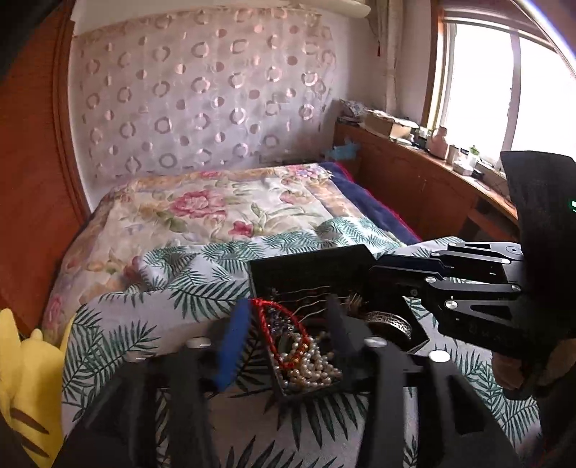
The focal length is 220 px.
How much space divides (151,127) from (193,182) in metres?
0.900

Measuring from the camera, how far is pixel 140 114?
1.263m

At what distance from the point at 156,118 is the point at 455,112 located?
2491mm

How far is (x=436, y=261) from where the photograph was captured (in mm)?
141

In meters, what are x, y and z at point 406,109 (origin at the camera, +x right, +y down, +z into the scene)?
(1.086, -1.237, 1.524)

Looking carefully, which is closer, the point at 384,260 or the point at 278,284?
the point at 384,260

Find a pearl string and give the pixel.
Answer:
[317, 367]

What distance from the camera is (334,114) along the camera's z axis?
6.158 feet

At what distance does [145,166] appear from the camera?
60.96 inches

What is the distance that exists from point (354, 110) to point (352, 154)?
480mm

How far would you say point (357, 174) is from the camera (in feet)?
5.913

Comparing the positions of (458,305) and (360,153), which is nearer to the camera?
(458,305)

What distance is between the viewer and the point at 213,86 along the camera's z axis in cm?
137.2

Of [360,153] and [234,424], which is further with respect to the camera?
[360,153]

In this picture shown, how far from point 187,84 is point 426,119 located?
198.4cm

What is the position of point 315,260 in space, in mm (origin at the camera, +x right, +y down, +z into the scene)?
(28, 16, 219)

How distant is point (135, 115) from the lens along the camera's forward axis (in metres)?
1.241

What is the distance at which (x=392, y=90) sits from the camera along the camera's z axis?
1.500 metres
